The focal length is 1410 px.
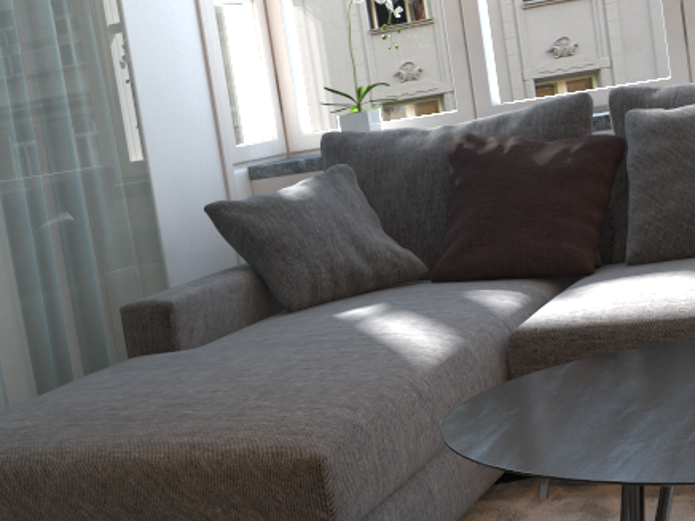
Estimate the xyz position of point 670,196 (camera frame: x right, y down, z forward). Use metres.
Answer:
(0.81, -0.16, 3.61)

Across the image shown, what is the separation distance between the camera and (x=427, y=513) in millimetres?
2635

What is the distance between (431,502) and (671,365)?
2.12 feet

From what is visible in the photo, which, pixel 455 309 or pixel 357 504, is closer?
pixel 357 504

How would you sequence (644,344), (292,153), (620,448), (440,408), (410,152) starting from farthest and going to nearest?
(292,153) > (410,152) > (644,344) > (440,408) > (620,448)

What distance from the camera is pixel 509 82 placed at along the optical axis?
62.3m

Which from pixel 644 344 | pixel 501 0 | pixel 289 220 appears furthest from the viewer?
pixel 501 0

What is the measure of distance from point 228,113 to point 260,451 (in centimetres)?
239

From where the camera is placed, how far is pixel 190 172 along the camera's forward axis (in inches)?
169

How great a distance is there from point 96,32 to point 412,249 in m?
1.07

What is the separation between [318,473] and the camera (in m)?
2.25

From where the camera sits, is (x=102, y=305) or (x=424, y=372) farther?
(x=102, y=305)

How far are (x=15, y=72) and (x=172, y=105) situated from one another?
782 mm

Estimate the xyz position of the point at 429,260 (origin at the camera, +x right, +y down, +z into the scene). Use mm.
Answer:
(229, 1, 3979)

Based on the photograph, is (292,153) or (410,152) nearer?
(410,152)

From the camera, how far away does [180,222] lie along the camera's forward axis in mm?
4207

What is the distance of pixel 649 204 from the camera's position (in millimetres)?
3629

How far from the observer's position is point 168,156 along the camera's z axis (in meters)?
4.18

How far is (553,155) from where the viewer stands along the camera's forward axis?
12.5 feet

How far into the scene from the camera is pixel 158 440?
96.2 inches

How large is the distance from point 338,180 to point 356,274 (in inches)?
14.2

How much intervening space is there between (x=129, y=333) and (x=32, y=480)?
1008mm

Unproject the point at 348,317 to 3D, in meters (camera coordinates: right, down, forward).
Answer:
(0.00, 0.14, 3.43)
